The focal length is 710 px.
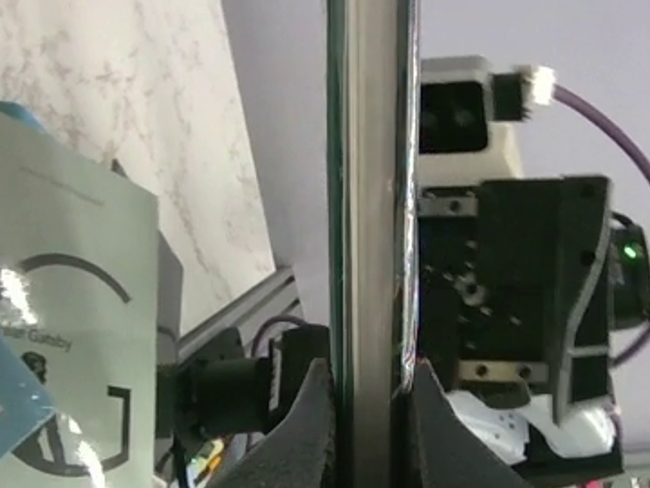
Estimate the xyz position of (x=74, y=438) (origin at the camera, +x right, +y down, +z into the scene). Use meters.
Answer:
(-0.115, 0.090, 0.331)

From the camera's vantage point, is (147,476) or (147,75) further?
(147,75)

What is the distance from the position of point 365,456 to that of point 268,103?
0.758 m

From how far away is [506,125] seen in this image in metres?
0.343

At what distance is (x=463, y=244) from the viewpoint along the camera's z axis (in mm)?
334

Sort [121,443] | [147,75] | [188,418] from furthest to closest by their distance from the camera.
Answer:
[147,75], [188,418], [121,443]

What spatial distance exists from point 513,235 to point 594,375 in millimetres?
72

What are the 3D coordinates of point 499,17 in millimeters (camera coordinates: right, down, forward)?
(187, -242, 760)

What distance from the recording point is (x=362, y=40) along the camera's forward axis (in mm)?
96

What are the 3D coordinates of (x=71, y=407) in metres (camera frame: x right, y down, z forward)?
(-0.117, 0.076, 0.333)

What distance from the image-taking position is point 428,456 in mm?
92

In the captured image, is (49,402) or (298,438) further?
(49,402)

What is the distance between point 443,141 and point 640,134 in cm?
49.6

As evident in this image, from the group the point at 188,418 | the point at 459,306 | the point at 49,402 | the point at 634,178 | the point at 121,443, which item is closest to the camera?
the point at 49,402

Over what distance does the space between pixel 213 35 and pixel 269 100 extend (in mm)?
106

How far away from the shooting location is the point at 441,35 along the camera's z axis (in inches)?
30.72

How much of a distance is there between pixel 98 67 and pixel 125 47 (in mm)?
51

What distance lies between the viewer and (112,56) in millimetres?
571

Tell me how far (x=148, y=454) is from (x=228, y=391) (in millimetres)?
194

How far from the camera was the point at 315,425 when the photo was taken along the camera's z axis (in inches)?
4.19

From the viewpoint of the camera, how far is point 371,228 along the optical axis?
0.106 metres

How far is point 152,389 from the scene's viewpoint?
1.261ft

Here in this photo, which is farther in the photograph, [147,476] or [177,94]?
[177,94]
